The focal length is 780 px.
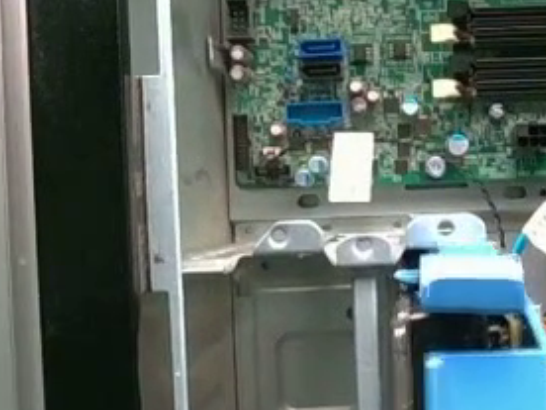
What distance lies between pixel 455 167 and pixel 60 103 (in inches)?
7.01

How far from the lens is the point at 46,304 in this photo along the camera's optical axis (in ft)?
0.53

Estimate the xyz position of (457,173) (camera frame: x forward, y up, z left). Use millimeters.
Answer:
(300, 12, -72)

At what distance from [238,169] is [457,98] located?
0.295 ft

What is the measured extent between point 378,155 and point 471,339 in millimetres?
183

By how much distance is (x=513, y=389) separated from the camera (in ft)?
0.39

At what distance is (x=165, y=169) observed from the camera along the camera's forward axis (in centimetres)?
16.5

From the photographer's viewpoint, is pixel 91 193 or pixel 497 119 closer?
pixel 91 193

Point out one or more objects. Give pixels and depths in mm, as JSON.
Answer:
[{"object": "black case wall", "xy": [72, 121], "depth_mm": 162}]

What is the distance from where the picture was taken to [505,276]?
0.13 meters

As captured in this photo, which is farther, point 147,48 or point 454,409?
point 147,48

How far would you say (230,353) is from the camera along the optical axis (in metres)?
0.32

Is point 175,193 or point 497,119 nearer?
point 175,193

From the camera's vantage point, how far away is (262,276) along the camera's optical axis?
330 millimetres

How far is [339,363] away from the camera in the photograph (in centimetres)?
32.4

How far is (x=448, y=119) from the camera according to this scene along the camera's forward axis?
301 mm

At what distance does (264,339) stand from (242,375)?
0.02m

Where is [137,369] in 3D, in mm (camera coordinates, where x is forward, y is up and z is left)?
(161, -32, 26)
